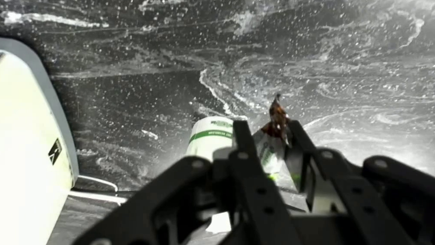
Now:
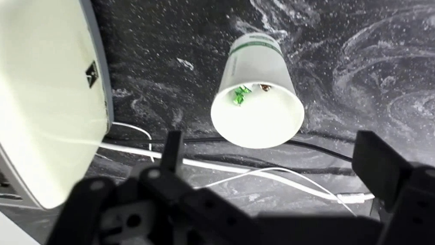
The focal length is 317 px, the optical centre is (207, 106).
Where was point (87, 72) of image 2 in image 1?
[50, 152]
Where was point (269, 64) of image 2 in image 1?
hidden
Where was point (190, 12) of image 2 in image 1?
[154, 97]
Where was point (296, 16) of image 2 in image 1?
[256, 106]
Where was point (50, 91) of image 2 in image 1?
[11, 190]
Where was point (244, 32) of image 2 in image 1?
[206, 115]
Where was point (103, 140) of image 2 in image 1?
[70, 190]
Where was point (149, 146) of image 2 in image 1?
[115, 194]
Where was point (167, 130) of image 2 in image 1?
[133, 182]
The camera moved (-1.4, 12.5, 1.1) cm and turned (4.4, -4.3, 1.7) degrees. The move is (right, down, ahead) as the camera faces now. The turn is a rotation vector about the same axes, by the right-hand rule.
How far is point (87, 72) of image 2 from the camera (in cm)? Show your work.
In image 1: (50, 152)
Lens distortion: small
With the camera's turn undone = (50, 152) rotated by (-4.4, 4.3, -1.7) degrees = (78, 179)
Parallax in y = 179 - 72 = 107 px
Pixels from centre = 179 - 106 = 73 px
Depth = (focal length · move down - pixels from centre · move ahead) / parallax = (317 · 12.5 - 73 · 1.1) / 107 = (3962.5 - 80.3) / 107 = 3882.2 / 107 = 36.3 cm
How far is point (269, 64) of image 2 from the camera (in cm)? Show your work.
In image 1: hidden, so can't triangulate
Depth ≈ 31.3 cm
